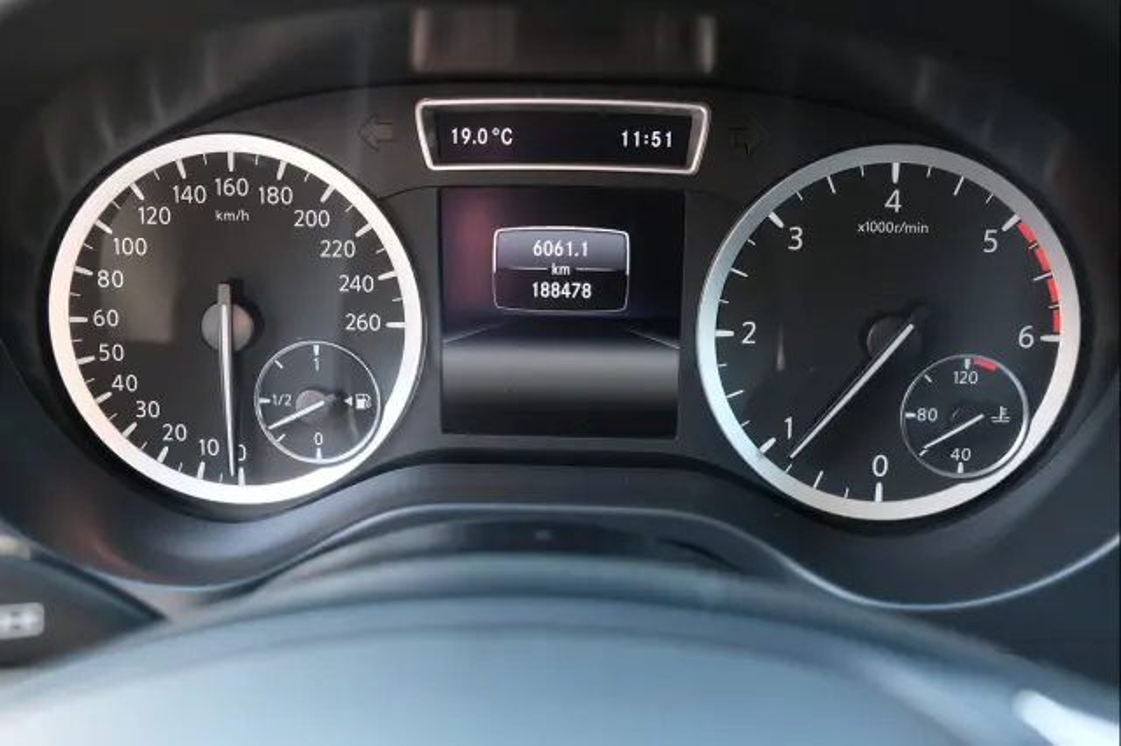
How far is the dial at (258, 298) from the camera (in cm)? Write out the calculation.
Edges: (47, 320), (423, 320)
True size ≈ 11.6 cm
Size in the image = 423 - 47 = 376 px
Focal length ≈ 1240 px
Distance from the camera = focal length × true size / size in the image = 1240 × 11.6 / 376 = 38.3 cm
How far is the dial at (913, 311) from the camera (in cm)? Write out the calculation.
Edges: (696, 333), (1082, 333)
True size ≈ 11.8 cm
Size in the image = 1082 - 696 = 386 px
Distance from the camera = focal length × true size / size in the image = 1240 × 11.8 / 386 = 37.9 cm
